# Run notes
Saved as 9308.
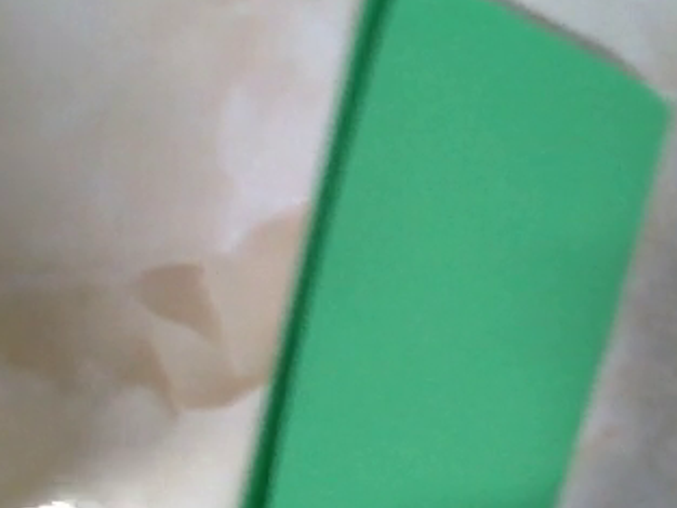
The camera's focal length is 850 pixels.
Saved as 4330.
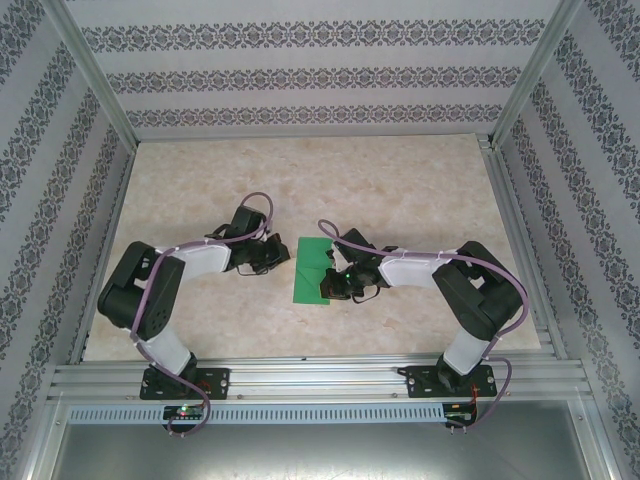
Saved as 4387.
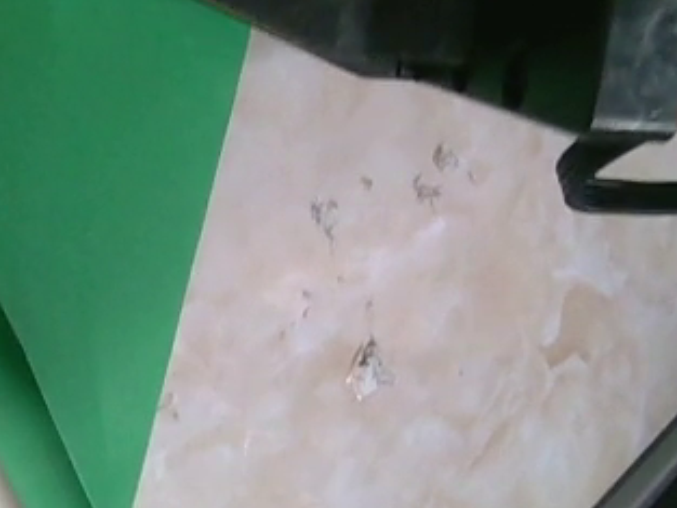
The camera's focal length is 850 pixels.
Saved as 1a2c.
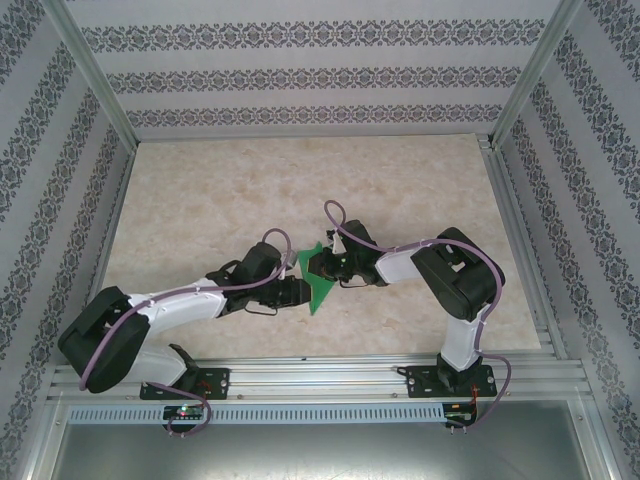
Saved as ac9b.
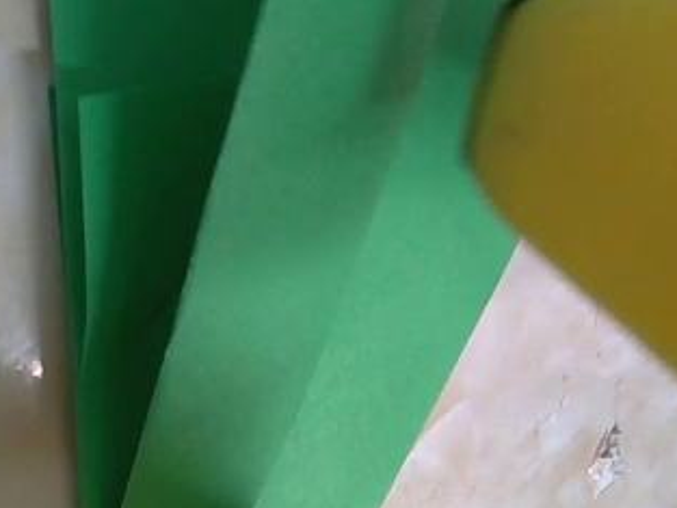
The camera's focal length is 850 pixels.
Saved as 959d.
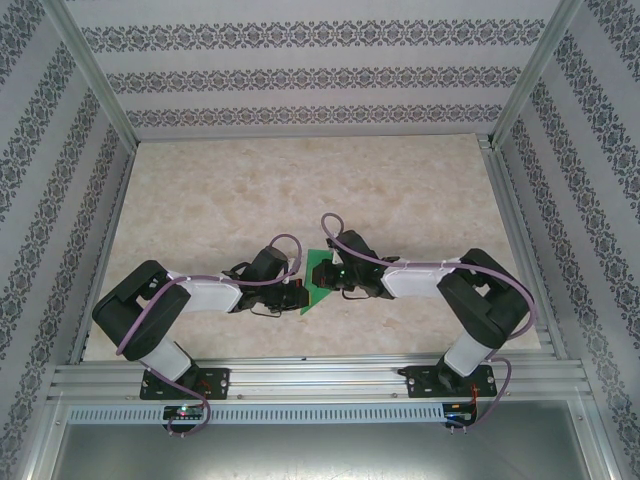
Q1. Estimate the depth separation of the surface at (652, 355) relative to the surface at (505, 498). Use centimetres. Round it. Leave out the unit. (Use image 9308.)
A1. 4

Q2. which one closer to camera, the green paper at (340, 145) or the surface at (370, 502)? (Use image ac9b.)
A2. green paper at (340, 145)

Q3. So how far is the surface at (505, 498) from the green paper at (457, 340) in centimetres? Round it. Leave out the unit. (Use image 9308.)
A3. 5

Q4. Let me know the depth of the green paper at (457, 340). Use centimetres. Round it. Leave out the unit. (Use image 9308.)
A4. 15

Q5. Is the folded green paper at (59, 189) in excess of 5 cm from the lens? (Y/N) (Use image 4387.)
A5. Y

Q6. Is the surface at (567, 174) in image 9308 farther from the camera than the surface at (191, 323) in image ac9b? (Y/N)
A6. Y

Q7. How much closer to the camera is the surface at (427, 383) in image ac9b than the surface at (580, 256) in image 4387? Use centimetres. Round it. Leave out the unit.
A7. 18

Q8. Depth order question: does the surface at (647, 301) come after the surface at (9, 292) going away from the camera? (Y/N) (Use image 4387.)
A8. Y

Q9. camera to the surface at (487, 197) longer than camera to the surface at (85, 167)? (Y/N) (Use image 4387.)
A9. Y

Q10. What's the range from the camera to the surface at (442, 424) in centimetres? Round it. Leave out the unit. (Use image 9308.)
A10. 15

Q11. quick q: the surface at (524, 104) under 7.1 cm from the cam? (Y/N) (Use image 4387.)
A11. N

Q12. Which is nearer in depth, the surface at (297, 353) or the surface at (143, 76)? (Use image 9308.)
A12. surface at (143, 76)

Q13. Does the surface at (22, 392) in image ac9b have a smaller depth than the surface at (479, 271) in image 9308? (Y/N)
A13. Y

